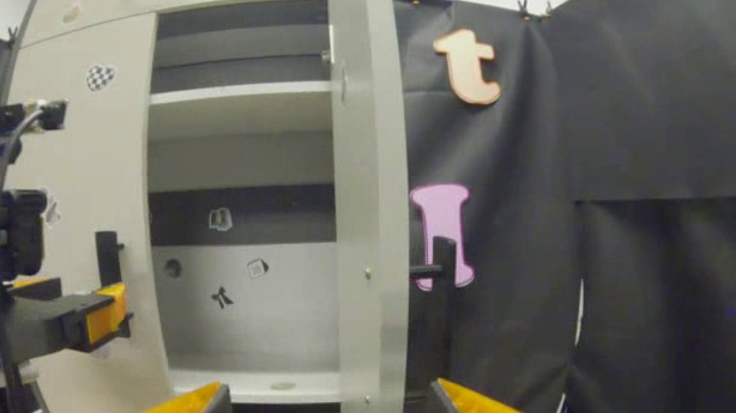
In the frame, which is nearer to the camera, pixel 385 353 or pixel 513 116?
pixel 385 353

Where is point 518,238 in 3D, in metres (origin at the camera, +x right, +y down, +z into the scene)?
(0.489, 0.100, 1.215)

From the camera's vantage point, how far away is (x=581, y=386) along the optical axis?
3.768ft

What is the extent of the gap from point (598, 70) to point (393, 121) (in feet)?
4.085

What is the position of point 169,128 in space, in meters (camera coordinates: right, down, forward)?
(-0.319, -0.160, 0.589)

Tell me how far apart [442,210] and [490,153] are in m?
0.259

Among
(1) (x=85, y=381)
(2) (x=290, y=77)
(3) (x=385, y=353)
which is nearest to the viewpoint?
(3) (x=385, y=353)

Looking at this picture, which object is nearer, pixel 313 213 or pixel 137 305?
pixel 137 305

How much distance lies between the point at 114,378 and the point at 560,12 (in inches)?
68.17

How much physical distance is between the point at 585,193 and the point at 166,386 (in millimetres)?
1303

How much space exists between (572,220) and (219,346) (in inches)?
46.14

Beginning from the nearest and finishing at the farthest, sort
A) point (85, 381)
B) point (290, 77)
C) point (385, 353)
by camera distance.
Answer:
point (385, 353)
point (85, 381)
point (290, 77)

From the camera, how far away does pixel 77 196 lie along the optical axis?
0.427 meters

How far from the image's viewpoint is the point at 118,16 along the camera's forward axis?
1.419 feet

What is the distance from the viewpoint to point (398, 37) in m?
1.175

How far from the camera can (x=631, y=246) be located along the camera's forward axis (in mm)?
1041

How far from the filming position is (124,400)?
1.431ft

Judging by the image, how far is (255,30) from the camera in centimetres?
55.7

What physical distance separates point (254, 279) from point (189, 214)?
0.194 metres

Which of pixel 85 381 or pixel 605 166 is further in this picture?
pixel 605 166

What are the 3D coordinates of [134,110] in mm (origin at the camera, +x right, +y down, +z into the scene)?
(-292, -156, 438)

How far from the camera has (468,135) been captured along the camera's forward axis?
1.207m

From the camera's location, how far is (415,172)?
117.0cm
